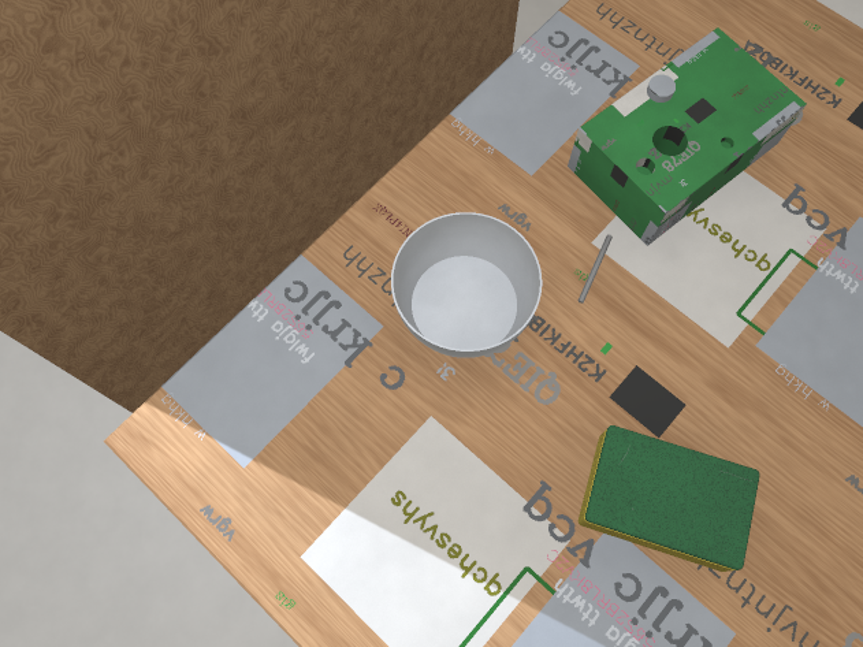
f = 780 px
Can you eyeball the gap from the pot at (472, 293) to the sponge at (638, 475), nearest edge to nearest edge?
0.09 m
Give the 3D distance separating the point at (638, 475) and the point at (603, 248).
0.19 m
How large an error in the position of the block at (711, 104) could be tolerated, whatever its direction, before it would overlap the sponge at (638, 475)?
0.16 m
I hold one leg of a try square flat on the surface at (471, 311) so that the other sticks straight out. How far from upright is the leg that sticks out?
0 degrees
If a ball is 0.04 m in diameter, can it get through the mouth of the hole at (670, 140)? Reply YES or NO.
NO
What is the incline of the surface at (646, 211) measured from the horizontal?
90 degrees
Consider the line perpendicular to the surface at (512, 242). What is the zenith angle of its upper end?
81 degrees
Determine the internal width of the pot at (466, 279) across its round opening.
0.10 m
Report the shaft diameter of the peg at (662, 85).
0.02 m
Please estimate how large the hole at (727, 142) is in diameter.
0.01 m
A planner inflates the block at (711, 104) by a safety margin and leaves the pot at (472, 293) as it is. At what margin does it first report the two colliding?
0.09 m
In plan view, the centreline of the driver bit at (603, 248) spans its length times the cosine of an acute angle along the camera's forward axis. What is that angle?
27 degrees
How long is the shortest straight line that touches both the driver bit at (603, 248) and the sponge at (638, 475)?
0.10 m
